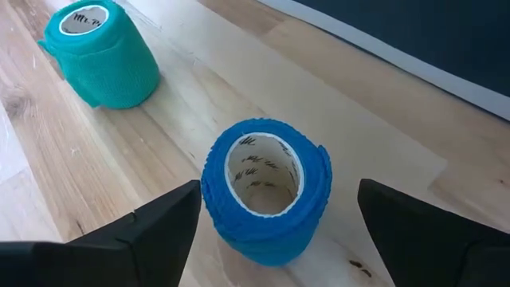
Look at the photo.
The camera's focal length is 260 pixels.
### Must the end effector translate rightward to align with the teal tape roll near (100,54)?
No.

### What about the blue tape roll near (267,190), within 5 centimeters of the jaw tips?
Yes.

### How far is the teal tape roll near (100,54) in front of your fingers, counting only the gripper's forward direction? Tell me briefly.
5.6 centimeters or so.

### To aim the TCP right at the teal tape roll near (100,54), is that up or down in the image? Tell me briefly.
Up in the wrist-cam view.

